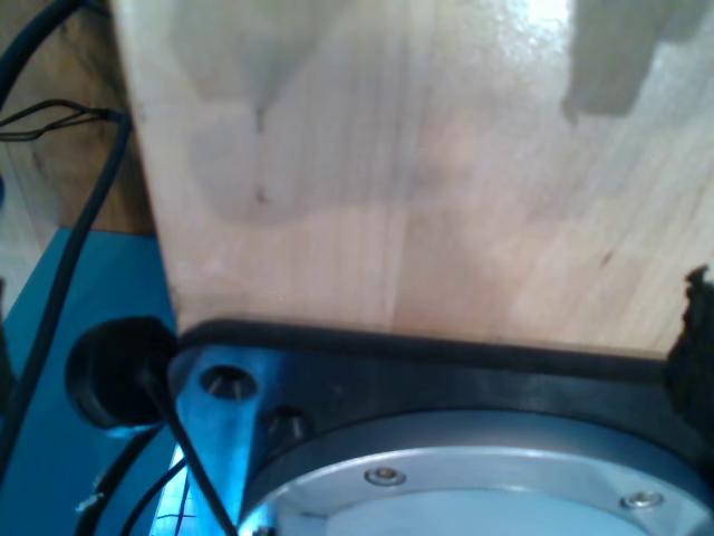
Farther one, point <119, 246> or point <302, 404>?
[a] point <119, 246>
[b] point <302, 404>
Answer: [a]
Need the camera-distance difference: point <511, 429> minus point <224, 50>.
[a] 16.3 centimetres
[b] 33.9 centimetres
[c] 7.9 centimetres
[d] 3.8 centimetres
Answer: [d]
depth of point <312, 298>
[a] 24.9 centimetres
[b] 12.8 centimetres
Answer: [b]
